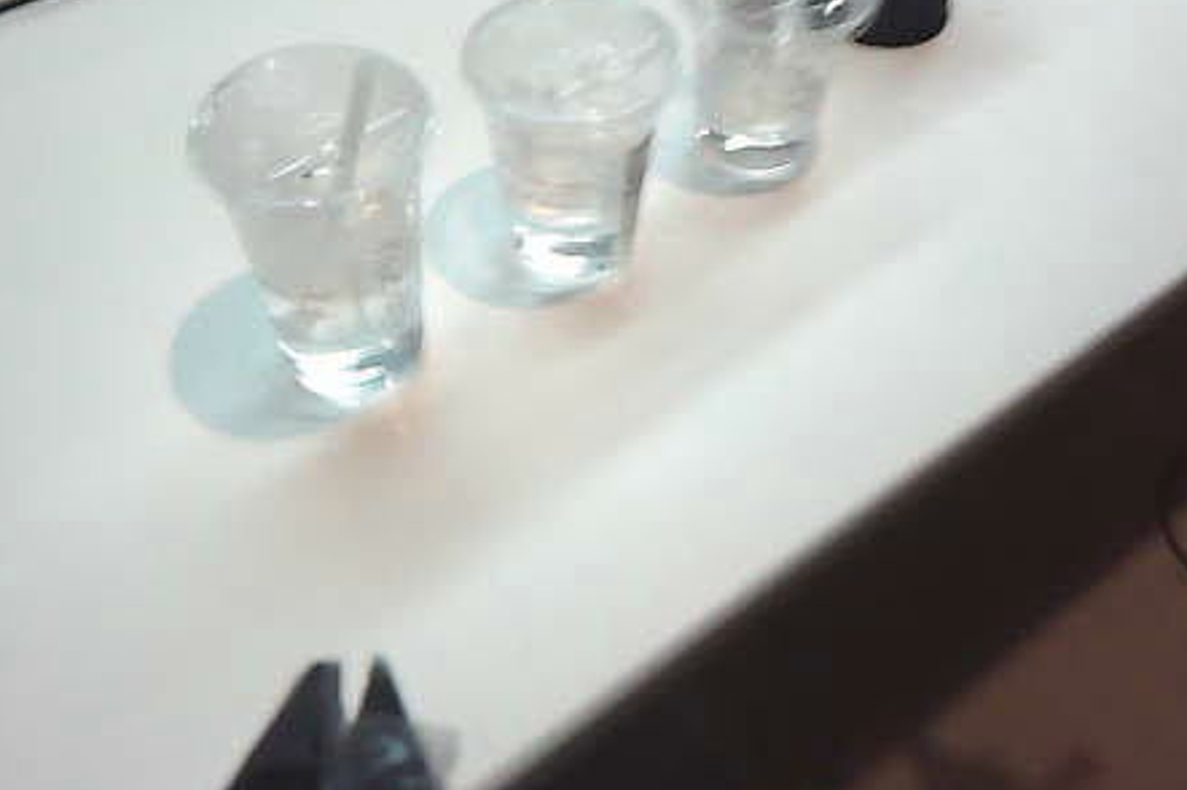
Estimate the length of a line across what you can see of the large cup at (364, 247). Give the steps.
Actual size ≈ 15.6 cm
Endpoints: (272, 51), (418, 359)
Size in pixels = √((418 - 272)² + (359 - 51)²) = 341 px
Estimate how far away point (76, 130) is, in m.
0.702
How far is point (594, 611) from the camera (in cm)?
48.1
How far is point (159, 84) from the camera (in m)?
0.729
